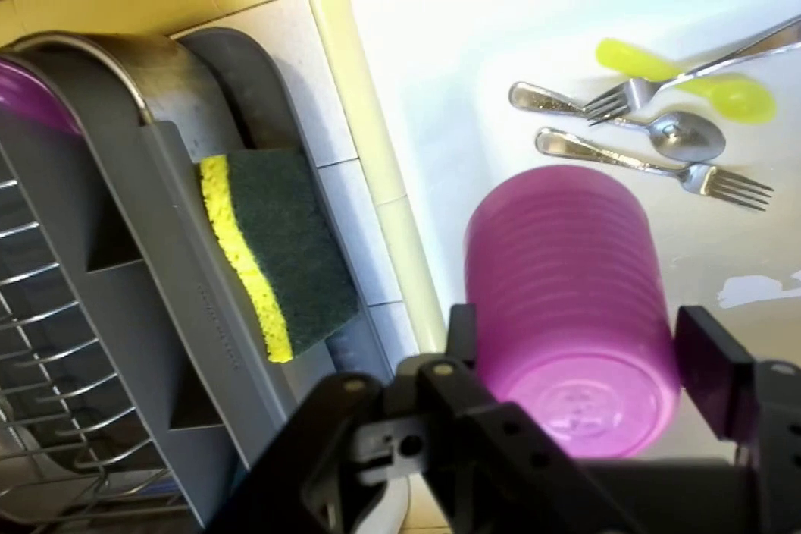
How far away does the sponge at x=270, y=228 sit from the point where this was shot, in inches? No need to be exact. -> 12 in
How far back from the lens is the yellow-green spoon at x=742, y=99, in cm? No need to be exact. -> 48 cm
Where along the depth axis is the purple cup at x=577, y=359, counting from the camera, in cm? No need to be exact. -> 14 cm
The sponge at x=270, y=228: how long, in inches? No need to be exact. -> 5 in
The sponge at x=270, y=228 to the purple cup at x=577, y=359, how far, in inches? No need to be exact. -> 9 in
